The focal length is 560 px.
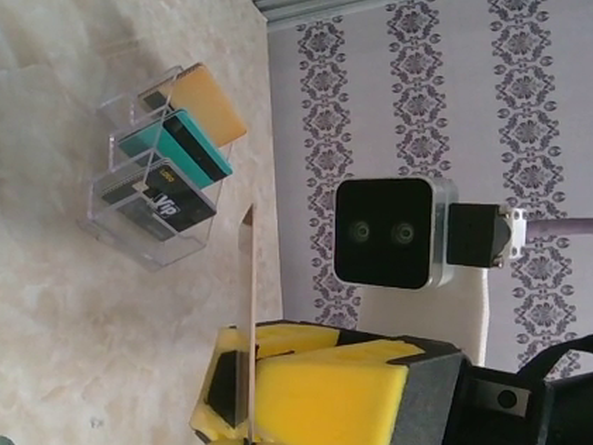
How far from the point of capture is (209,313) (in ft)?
1.788

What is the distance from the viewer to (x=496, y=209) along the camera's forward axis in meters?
0.204

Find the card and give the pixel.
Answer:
(251, 307)

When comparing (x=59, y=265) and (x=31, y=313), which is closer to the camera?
(x=31, y=313)

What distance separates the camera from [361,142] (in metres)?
0.818

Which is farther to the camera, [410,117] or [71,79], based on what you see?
[410,117]

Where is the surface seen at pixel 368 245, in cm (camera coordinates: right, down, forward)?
(2.7, 0.9, 21.4)

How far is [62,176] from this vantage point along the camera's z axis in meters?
0.351

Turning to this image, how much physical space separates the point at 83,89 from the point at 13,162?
96 millimetres

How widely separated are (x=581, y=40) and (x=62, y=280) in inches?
27.78

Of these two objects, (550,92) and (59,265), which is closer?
(59,265)

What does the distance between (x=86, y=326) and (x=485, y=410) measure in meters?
0.266

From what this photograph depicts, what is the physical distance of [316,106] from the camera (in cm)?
84.4

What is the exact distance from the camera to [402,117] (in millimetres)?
806

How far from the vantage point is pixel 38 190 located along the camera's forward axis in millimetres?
328

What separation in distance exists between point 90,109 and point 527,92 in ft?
1.926

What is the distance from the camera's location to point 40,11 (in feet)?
1.145

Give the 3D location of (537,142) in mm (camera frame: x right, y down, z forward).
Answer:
(308, -101, 752)
